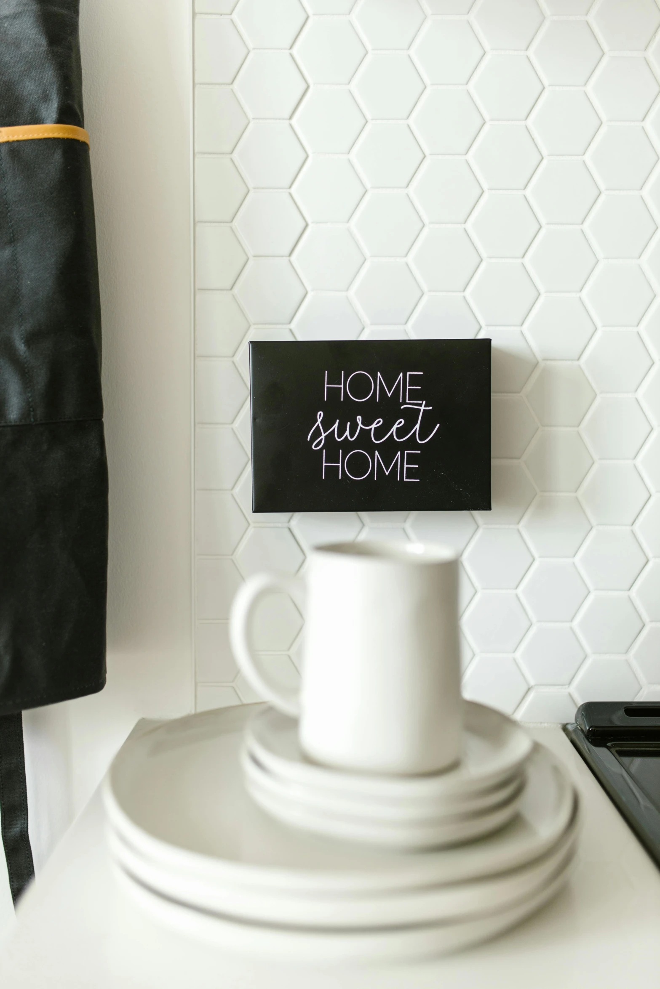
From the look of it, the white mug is 59.4 centimeters from the camera.
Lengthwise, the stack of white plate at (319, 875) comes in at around 23.2 centimeters.
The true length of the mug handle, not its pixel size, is 7.6 centimeters.
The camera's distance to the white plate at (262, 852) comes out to 56.7 centimeters.
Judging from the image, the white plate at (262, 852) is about 23.5 centimeters long.
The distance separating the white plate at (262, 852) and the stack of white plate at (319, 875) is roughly 3.7 centimeters.
